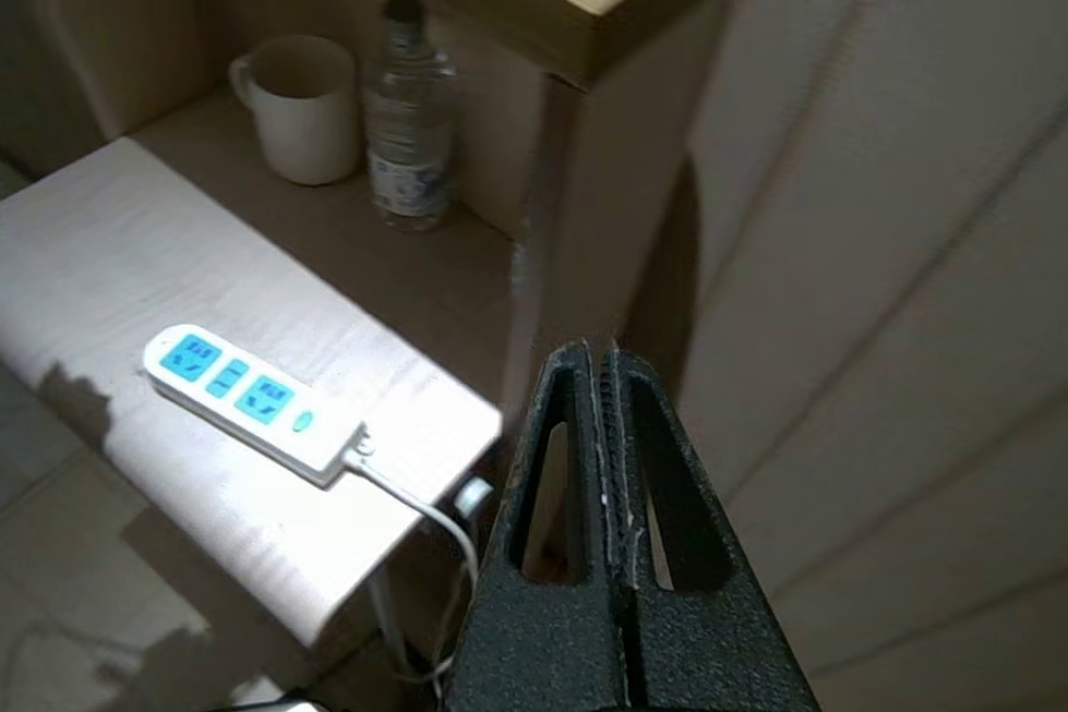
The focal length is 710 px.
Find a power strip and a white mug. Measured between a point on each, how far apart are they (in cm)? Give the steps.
Power strip: pixel (211, 377), depth ≈ 51.8 cm
White mug: pixel (294, 77), depth ≈ 63.3 cm
Gap in the image plane ≈ 27.3 cm
Depth gap = 63.3 - 51.8 = 11.5 cm
Distance = sqrt(gap in the image plane^2 + depth gap^2) = sqrt(27.3^2 + 11.5^2) = 29.6 cm
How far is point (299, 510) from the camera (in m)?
0.494
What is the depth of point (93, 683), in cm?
108.4
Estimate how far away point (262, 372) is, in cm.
52.7
